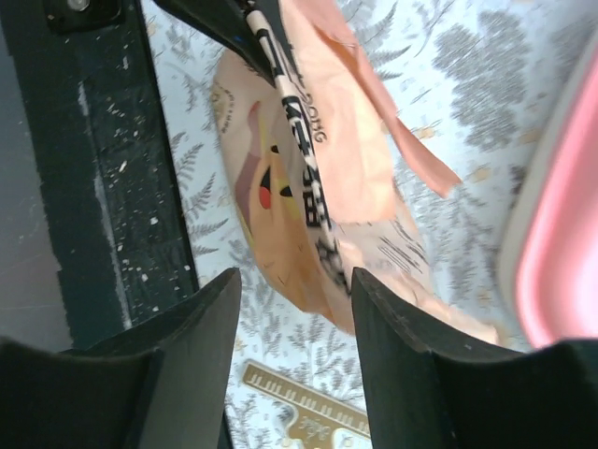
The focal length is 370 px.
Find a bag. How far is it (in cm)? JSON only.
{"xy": [322, 210], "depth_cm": 15.6}
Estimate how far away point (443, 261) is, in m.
0.328
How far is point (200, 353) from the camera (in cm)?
8.8
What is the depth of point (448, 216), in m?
0.329
